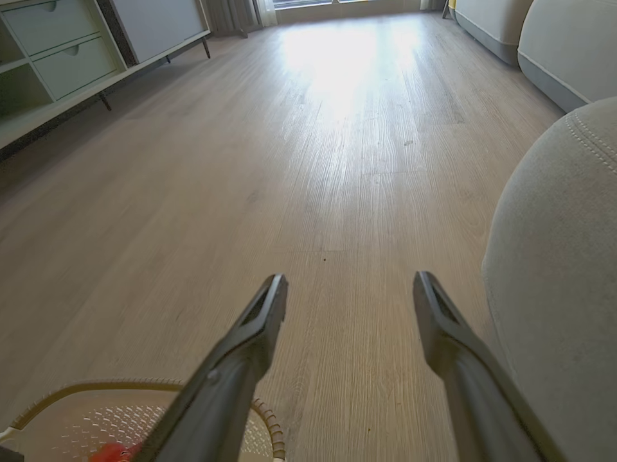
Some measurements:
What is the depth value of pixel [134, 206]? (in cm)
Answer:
95.1 centimetres from the camera.
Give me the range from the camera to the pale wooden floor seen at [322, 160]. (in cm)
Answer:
Roughly 96.8 centimetres.
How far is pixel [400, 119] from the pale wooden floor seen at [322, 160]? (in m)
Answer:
Approximately 0.359 metres.
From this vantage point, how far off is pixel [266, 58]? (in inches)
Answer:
Roughly 81.8 inches.
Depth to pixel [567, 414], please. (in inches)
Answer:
The camera is 8.1 inches from pixel [567, 414].
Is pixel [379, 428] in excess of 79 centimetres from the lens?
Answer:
Nope
